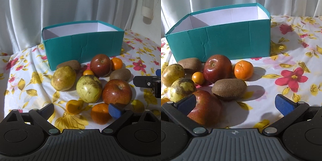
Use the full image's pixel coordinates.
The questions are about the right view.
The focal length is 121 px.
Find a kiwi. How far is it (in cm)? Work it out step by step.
Position in the image: (229, 88)
Opposite edges: (211, 90), (247, 88)
Apparent size = √((247 - 211)² + (90 - 88)²) = 36 px
Actual size ≈ 6.7 cm
Depth = focal length × actual size / apparent size = 121 × 6.7 / 36 = 22.5 cm
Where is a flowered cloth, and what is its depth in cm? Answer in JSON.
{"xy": [314, 61], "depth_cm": 28.8}
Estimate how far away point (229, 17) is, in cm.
45.3
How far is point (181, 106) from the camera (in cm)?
9.6
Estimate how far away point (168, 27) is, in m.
0.555
